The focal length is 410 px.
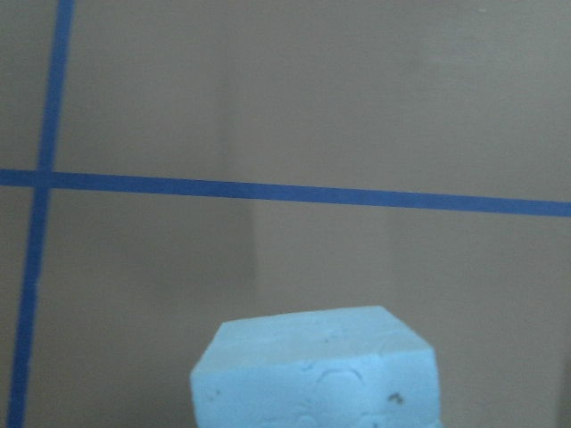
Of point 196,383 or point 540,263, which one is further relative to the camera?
point 540,263

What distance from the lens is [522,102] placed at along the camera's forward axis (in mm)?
273

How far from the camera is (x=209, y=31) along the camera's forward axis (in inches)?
10.21

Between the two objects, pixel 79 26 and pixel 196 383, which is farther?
pixel 79 26

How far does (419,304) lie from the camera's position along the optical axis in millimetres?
263

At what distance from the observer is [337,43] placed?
265 mm

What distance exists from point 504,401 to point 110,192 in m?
0.281

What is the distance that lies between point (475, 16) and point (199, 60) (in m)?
0.183

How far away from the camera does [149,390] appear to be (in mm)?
249

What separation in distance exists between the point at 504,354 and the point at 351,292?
10.7 cm

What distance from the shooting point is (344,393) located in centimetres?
12.0

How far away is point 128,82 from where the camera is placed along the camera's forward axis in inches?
10.04

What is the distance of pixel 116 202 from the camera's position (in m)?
0.252

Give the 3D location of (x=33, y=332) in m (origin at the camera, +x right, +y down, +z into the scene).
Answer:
(-0.150, 0.069, 0.246)

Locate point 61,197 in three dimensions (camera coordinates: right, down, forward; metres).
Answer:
(-0.136, -0.011, 0.250)

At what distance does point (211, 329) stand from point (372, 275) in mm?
105

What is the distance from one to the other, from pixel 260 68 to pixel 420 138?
0.111 m

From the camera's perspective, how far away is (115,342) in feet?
0.817

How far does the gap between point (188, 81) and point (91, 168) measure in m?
0.080

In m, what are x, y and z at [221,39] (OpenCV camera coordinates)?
(-0.040, -0.111, 0.260)
